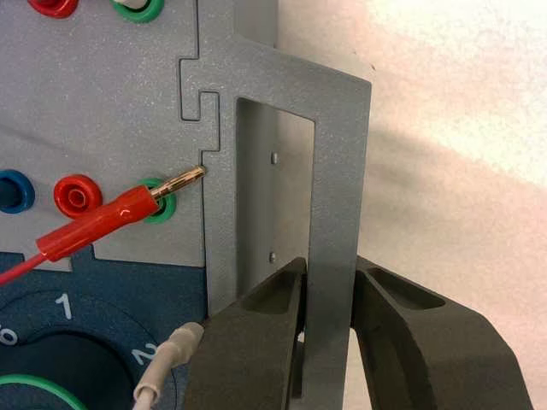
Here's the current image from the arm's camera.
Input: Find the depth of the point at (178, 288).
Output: around 12.1cm
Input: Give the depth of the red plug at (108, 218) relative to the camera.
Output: around 9.9cm
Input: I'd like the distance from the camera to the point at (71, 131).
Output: around 11.2cm
